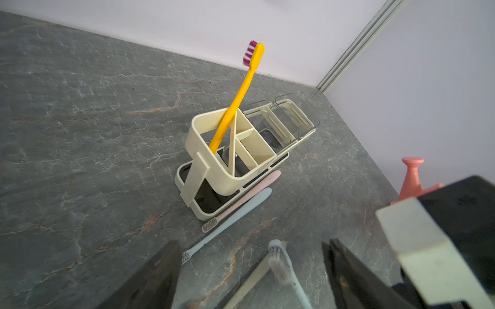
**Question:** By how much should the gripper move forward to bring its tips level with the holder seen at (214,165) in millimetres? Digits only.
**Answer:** 79

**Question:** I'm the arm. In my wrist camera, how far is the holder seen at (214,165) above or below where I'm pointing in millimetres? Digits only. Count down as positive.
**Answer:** -3

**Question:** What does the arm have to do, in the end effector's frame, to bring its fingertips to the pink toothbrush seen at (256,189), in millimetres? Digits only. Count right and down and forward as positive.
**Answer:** (12, 103, 182)

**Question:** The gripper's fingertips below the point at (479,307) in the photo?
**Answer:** no

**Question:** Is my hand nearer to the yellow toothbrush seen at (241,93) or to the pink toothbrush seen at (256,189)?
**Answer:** yellow toothbrush

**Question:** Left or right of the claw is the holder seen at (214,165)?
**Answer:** left

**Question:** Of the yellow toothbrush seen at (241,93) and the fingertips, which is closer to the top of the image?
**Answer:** the yellow toothbrush seen at (241,93)

